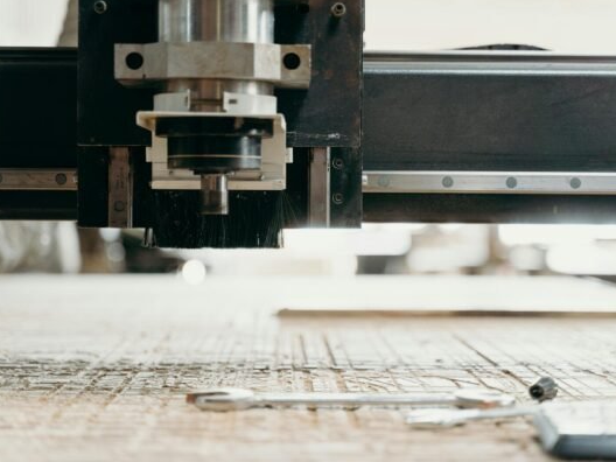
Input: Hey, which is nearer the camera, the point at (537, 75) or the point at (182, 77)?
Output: point at (182, 77)
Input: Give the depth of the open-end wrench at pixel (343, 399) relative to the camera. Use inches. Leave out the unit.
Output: 39.9
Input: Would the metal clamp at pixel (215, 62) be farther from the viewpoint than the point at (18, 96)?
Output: no
